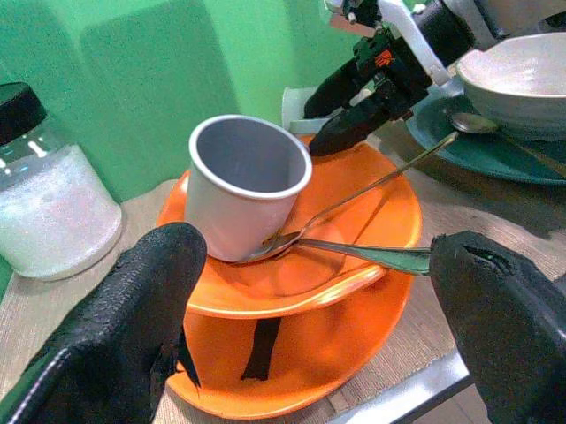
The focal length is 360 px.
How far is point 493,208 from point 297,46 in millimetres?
260

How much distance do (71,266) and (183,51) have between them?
0.750 feet

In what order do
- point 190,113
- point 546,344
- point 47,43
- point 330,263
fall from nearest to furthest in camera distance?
point 546,344 → point 330,263 → point 47,43 → point 190,113

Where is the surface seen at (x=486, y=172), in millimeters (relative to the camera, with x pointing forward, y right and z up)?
(282, 159, 31)

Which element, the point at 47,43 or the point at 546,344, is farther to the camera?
the point at 47,43

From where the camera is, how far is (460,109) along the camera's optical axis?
0.38 metres

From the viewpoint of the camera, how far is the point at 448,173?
326 millimetres

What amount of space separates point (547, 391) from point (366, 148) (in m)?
0.24

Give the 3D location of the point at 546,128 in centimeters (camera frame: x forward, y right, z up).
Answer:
(30.4, 22.1, 7.1)

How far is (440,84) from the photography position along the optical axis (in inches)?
9.46

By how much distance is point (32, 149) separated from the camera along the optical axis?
28.2 centimetres

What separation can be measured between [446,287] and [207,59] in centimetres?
35.0

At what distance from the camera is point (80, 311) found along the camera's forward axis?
0.201ft

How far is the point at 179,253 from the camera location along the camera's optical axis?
8.4 cm

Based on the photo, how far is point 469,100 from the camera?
35.0 centimetres

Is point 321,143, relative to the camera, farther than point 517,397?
Yes

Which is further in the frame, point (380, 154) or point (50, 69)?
point (50, 69)

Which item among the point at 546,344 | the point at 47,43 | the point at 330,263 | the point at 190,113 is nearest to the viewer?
the point at 546,344

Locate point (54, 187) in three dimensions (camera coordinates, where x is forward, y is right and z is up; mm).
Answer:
(294, -189, 20)

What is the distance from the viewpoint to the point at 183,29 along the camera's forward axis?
346mm

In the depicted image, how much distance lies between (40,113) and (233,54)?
0.618 ft

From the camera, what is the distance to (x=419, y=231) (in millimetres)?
212
